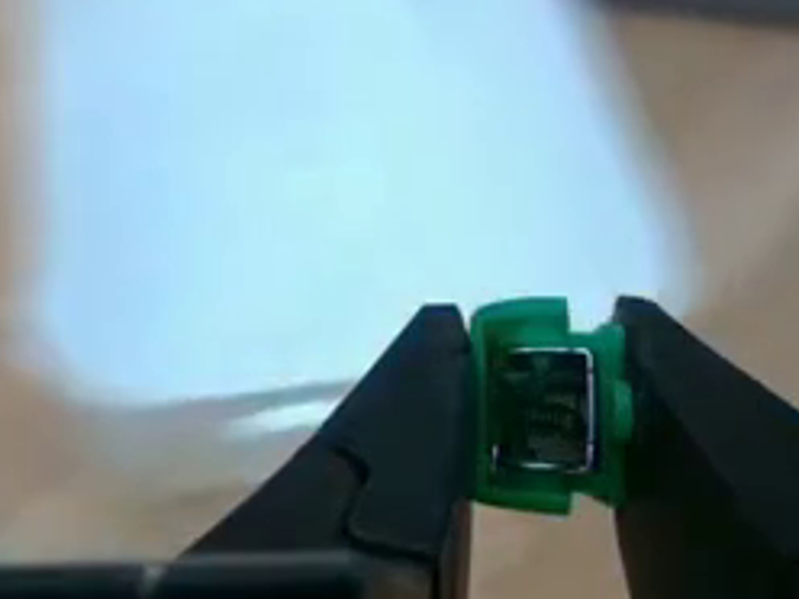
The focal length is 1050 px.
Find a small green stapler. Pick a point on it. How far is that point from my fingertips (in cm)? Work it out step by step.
Where the fingertips would meet: at (530, 342), depth ≈ 11.0 cm
Small green stapler: at (539, 423), depth ≈ 9.3 cm
Forward = object depth - fingertip depth = 9.3 - 11.0 = -1.7 cm
Right of the fingertips ≈ -0.1 cm
Down from the fingertips ≈ 0.4 cm
Distance = √(forward² + right² + down²) = √((-1.7)² + (-0.1)² + 0.4²) = 1.7 cm
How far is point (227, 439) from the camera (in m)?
0.222
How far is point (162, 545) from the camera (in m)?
0.249
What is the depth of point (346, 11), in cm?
30.5
